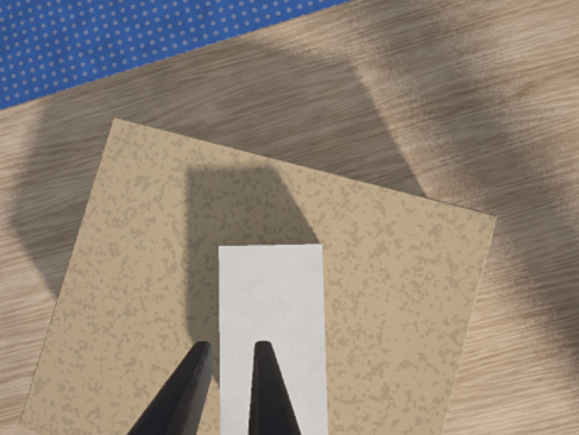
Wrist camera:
1. Which one is closer up, the block at 279,315 or the spot at pixel 378,134? Answer in a sentence.
Comparing the block at 279,315 with the spot at pixel 378,134, the nearer to the camera is the block at 279,315.
2. Which one is closer up, the spot at pixel 178,340 or the spot at pixel 16,161? Answer in a sentence.
Comparing the spot at pixel 178,340 with the spot at pixel 16,161, the nearer to the camera is the spot at pixel 178,340.
3. Which one is closer up, the box at 171,303 or the spot at pixel 245,109? Answer in a sentence.
Comparing the box at 171,303 with the spot at pixel 245,109, the nearer to the camera is the box at 171,303.
4. Which one is closer up, the spot at pixel 546,187 or the spot at pixel 130,380? Answer in a sentence.
Comparing the spot at pixel 546,187 with the spot at pixel 130,380, the nearer to the camera is the spot at pixel 130,380.
5. Distance between the block at 279,315 and the box at 171,303 please
Report lengths in m. Answer in a sentence.
Taking depth into account, the block at 279,315 and the box at 171,303 are 0.062 metres apart.
6. Depth of the spot at pixel 60,268 from the viewer, in m? Answer in a sentence.
From the look of it, the spot at pixel 60,268 is 0.317 metres from the camera.
